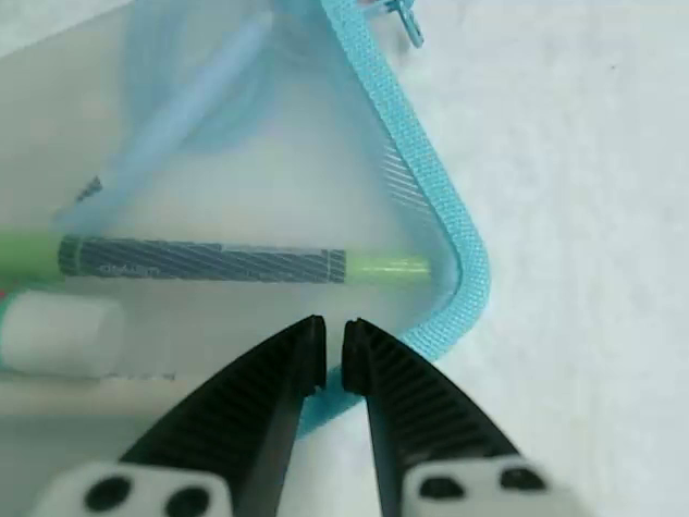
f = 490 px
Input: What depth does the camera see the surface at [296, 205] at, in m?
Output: 0.165 m.
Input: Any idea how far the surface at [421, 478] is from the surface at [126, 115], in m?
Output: 0.153 m.
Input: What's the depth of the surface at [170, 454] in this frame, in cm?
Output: 8.0 cm.
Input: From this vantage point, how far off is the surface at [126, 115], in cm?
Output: 17.0 cm.
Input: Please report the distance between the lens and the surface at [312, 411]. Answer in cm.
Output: 12.8 cm.
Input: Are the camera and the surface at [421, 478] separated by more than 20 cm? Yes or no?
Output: No.
